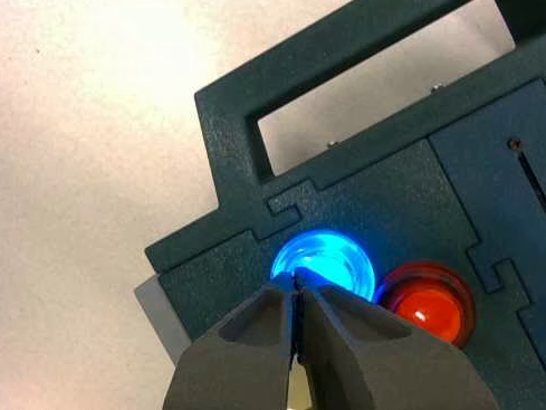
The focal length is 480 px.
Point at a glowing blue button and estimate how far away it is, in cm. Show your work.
Location: (325, 260)
Endpoints: (280, 249), (374, 271)
Size in pixels = √((374 - 280)² + (271 - 249)²) = 97 px
True size ≈ 3.0 cm
Depth = focal length · true size / size in pixels = 480 · 3.0 / 97 = 14.8 cm
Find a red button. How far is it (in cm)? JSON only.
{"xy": [431, 303], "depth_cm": 14.3}
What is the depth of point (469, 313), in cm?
14.6
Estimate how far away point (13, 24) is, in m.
0.247
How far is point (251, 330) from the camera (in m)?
0.095
